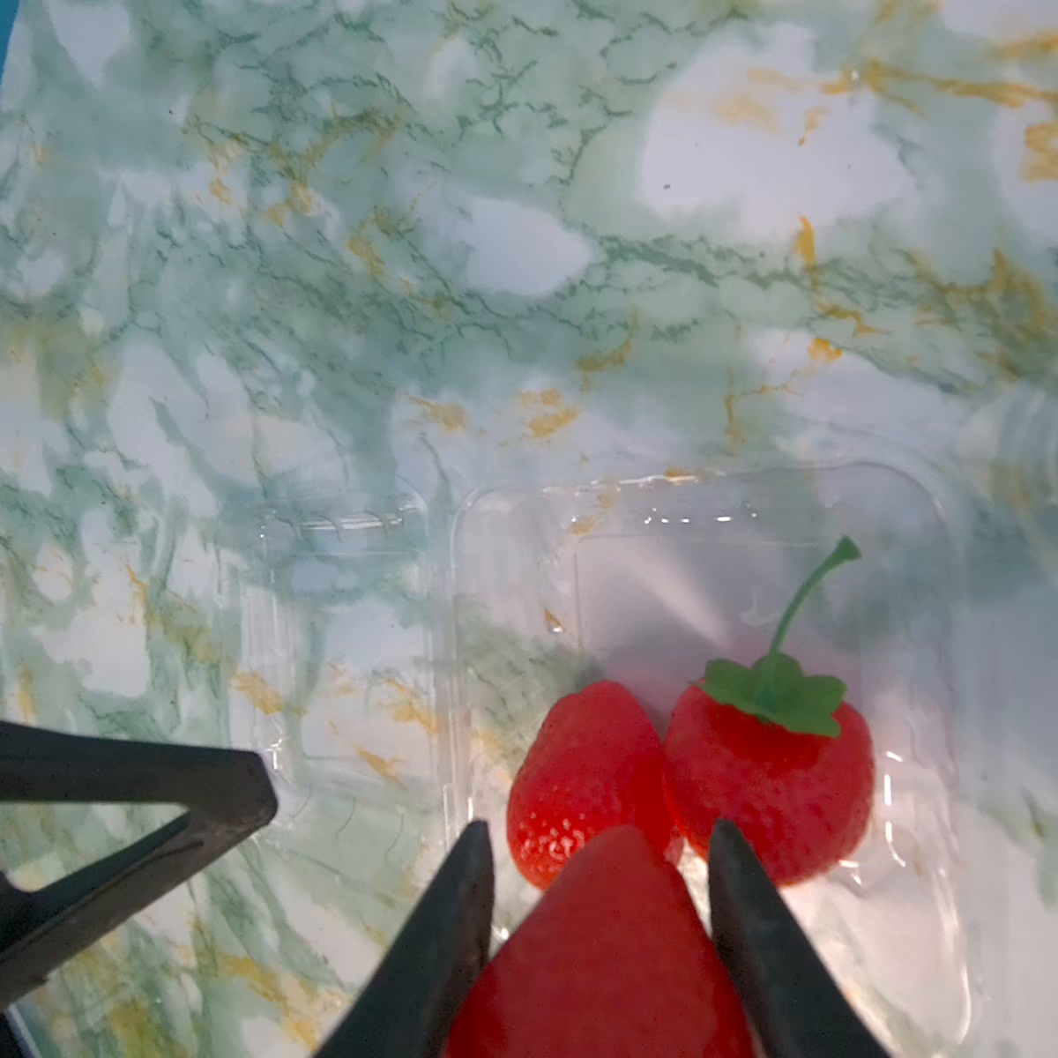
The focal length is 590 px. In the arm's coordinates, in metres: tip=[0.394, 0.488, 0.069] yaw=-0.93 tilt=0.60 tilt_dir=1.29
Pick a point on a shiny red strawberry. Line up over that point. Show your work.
Shiny red strawberry: pixel (606, 963)
Going straight down, the gripper lands at: (585, 854)
Error right in the image ≈ 0.011 m
Error up in the image ≈ 0.000 m
Image right, in the arm's axes = (cos(yaw), sin(yaw)) = (cos(-0.93), sin(-0.93)) = (0.598, -0.802)
Image up, in the arm's axes = (-sin(yaw), cos(yaw)) = (0.802, 0.598)
Move = error right · image right + error up · image up = 0.011 · (0.598, -0.802) + 0.000 · (0.802, 0.598) = (0.007, -0.009) m
Target = tip + move = (0.394, 0.488) + (0.007, -0.009) = (0.401, 0.479) m
Length of the move = √(0.007² + (-0.009)²) = 0.011 m
Lined up before the move (within 0.02 m)? 0.011 < 0.02, so yes
